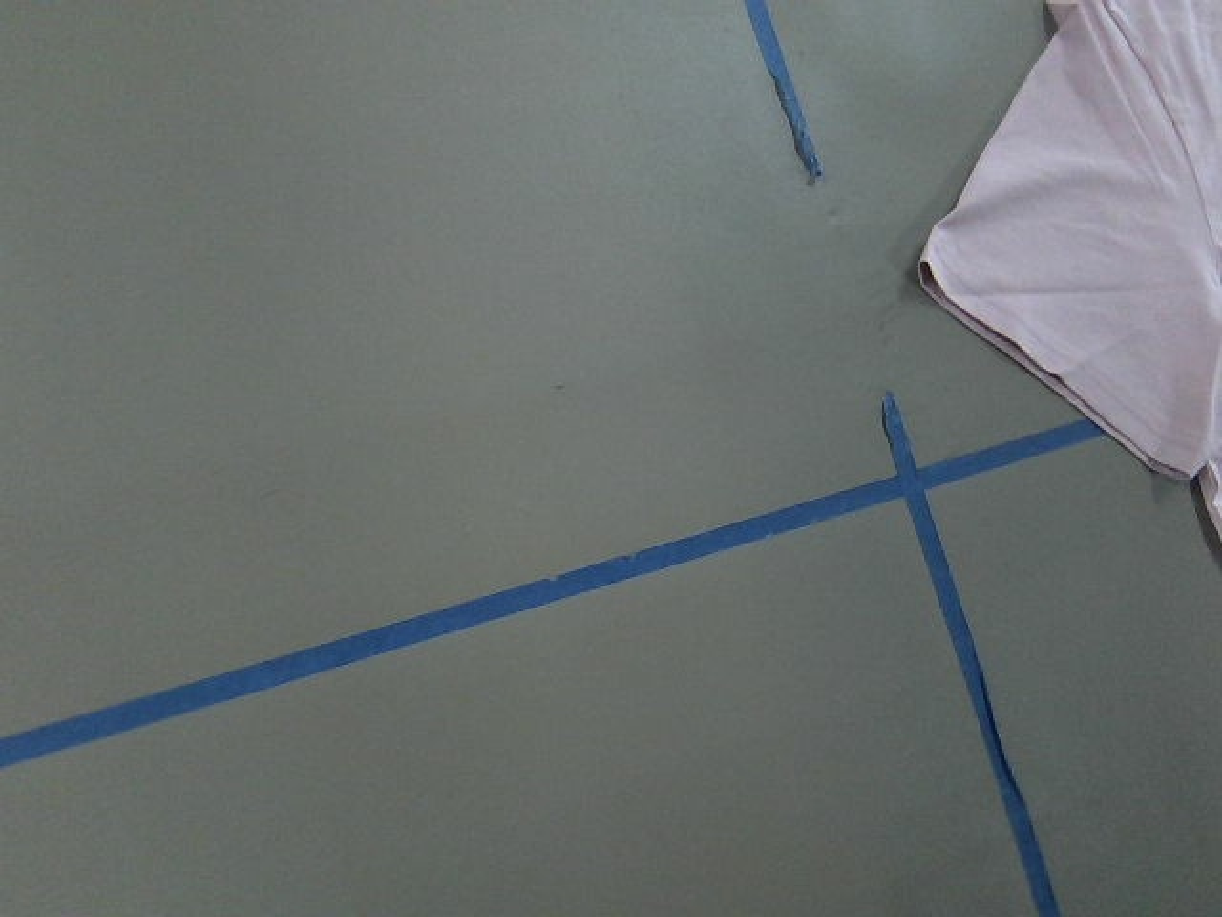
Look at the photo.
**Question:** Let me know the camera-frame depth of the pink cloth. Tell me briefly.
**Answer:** It's about 44.3 cm away.

